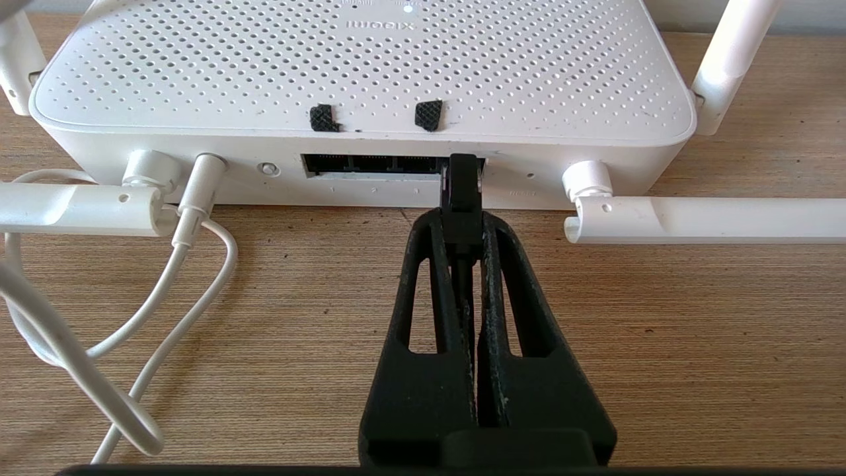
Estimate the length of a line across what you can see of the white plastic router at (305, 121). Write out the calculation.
True size ≈ 21.5 cm
Opposite edges: (38, 121), (720, 121)
Apparent size = 720 − 38 = 682 px
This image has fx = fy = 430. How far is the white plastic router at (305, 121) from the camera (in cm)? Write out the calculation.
Depth = focal length × true size ÷ apparent size = 430 × 21.5 ÷ 682 = 13.6 cm
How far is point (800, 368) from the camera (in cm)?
12.5
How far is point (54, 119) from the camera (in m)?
0.118
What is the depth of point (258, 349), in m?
0.122
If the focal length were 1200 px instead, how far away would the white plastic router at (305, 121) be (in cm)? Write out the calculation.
Depth = focal length × true size ÷ apparent size = 1200 × 21.5 ÷ 682 = 37.8 cm
